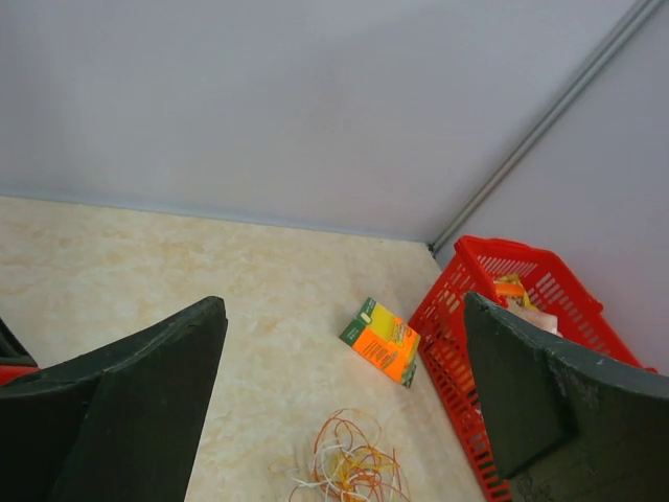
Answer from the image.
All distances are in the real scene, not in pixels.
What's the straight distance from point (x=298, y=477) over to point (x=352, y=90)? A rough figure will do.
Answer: Roughly 62 cm.
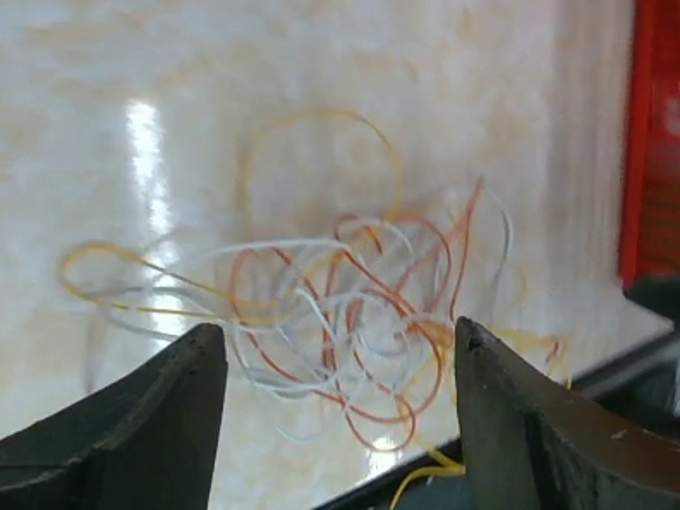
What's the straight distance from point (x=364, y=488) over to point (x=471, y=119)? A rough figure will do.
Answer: Roughly 24 cm.
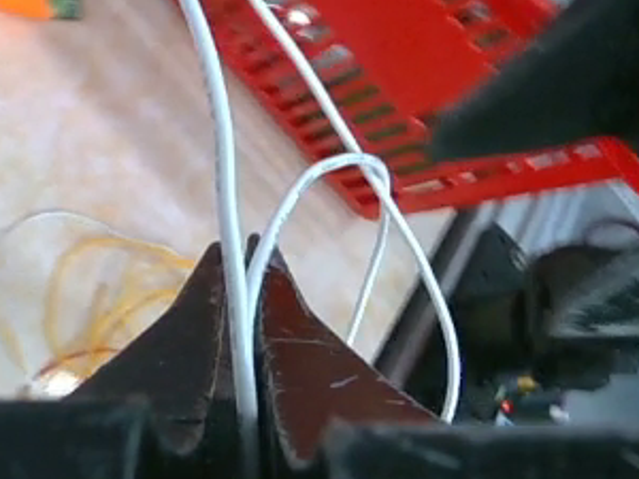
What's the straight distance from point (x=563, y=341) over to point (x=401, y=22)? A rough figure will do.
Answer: Roughly 22 cm.
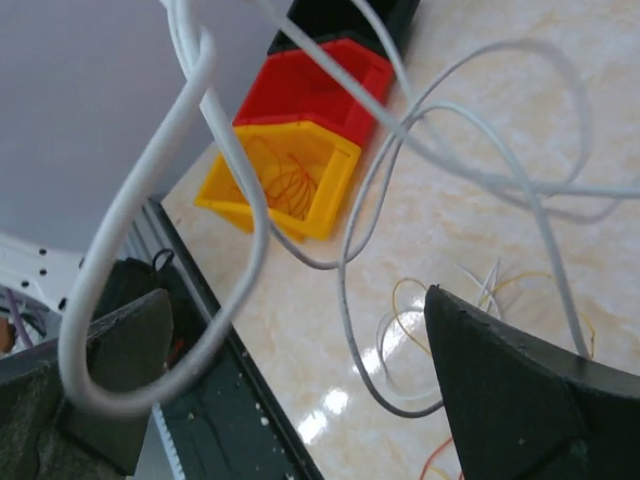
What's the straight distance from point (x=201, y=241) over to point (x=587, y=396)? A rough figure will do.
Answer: Roughly 59 cm.
